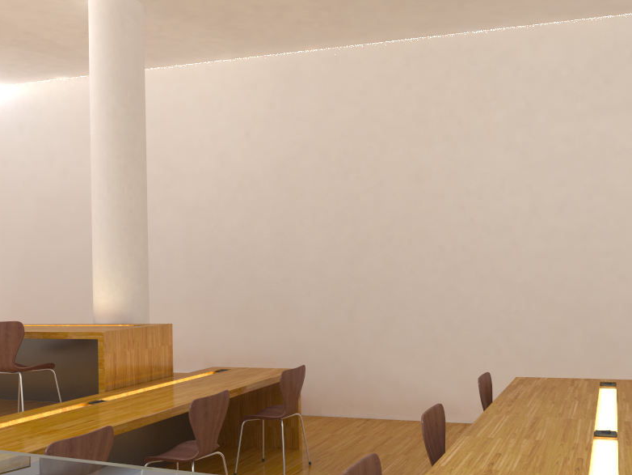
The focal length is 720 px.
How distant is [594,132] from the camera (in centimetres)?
586

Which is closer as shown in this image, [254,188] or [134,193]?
[134,193]

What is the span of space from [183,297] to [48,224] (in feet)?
6.28

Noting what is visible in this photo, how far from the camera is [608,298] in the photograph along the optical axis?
5761 millimetres

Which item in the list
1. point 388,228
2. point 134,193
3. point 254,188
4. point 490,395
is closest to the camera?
point 490,395

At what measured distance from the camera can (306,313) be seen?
6789 mm

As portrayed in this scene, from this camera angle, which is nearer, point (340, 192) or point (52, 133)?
point (340, 192)

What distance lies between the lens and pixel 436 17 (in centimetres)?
601

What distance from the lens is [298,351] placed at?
6.80 meters

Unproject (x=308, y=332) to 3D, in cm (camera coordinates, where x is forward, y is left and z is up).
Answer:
(677, 7, -90)

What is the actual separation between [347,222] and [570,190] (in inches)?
78.5

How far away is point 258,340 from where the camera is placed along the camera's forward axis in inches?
274

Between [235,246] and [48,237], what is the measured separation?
2.35 meters

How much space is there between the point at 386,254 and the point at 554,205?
1.52 m

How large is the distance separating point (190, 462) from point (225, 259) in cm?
249

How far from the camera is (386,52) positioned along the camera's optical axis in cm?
660

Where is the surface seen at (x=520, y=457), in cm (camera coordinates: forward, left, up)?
(258, -75, -80)

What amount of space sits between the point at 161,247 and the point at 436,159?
2.99 m

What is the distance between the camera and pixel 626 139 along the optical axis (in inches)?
227

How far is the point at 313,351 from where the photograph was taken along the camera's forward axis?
6.74m

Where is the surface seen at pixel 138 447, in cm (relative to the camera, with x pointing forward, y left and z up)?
(474, 117, -139)

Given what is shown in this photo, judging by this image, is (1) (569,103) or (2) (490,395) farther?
(1) (569,103)

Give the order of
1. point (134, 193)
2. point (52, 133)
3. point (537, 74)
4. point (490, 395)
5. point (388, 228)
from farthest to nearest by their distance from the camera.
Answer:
point (52, 133), point (388, 228), point (537, 74), point (134, 193), point (490, 395)
